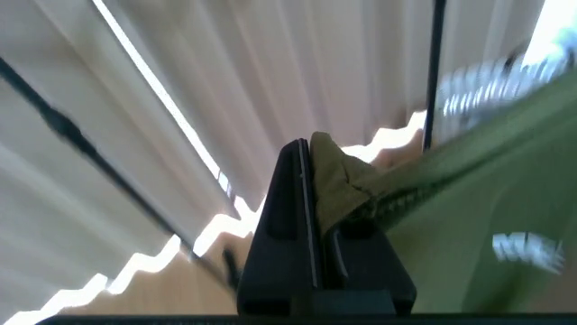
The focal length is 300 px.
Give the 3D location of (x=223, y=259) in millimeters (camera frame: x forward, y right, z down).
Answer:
(1109, -231, 367)

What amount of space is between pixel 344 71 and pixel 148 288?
107.0 centimetres

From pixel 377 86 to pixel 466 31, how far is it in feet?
1.171

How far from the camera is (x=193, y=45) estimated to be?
734mm

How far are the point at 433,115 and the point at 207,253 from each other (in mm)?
924

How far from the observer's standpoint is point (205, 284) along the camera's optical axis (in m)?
1.085

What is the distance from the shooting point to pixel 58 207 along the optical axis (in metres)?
0.902

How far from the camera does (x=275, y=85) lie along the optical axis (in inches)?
34.39

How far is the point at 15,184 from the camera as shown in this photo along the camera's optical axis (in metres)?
0.812

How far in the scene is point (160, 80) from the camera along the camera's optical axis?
738mm

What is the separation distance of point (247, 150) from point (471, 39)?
87.5cm

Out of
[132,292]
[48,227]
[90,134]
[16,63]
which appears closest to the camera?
[16,63]

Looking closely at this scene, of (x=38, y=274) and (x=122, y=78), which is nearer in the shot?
(x=122, y=78)

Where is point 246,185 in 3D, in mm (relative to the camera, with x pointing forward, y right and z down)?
(1103, -142, 88)

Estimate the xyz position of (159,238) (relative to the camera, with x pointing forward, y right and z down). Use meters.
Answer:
(1.146, -0.487, 0.299)

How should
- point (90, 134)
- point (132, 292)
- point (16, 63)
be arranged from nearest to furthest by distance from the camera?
point (16, 63)
point (90, 134)
point (132, 292)

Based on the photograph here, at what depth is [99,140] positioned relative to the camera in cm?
77.7

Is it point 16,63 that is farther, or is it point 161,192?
point 161,192

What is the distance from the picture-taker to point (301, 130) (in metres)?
1.010

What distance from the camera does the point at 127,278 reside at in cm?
118.6

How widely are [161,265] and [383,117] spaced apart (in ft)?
3.439

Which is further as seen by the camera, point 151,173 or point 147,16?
point 151,173

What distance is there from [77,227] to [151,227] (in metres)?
0.228
